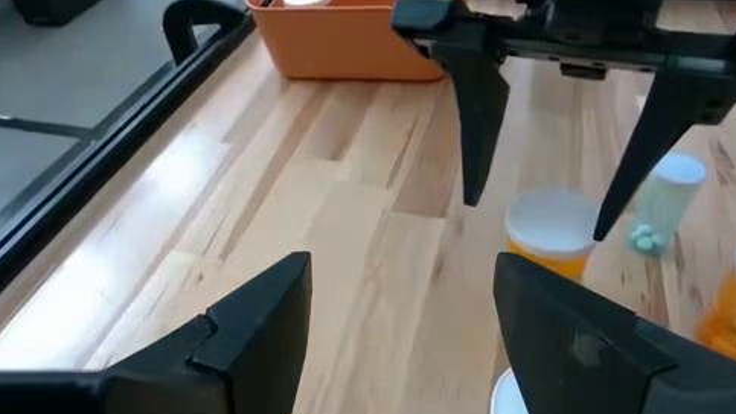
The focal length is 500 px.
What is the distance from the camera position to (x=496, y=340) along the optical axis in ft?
0.88

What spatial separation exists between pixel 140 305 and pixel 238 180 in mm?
119

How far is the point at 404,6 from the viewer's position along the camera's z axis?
25.5cm

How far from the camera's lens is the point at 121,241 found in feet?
1.15

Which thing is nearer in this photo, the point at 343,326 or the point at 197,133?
the point at 343,326

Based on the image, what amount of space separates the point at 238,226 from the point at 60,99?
2.33 m

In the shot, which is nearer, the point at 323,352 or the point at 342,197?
the point at 323,352

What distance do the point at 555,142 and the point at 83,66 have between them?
2.65m

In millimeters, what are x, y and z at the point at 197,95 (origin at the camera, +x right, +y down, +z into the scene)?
(-168, -110, 482)

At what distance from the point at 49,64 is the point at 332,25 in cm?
265.5

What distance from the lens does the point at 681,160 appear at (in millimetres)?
265

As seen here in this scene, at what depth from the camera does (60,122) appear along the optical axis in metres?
2.07

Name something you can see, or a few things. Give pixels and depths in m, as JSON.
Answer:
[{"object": "amber bottle", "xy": [556, 224], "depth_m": 0.238}]

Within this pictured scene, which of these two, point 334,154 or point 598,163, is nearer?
point 598,163

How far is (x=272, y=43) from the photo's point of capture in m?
0.45

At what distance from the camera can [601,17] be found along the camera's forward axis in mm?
218

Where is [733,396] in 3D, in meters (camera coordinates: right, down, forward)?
(0.035, 0.018, 0.047)

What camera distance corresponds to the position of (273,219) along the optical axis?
1.149 feet
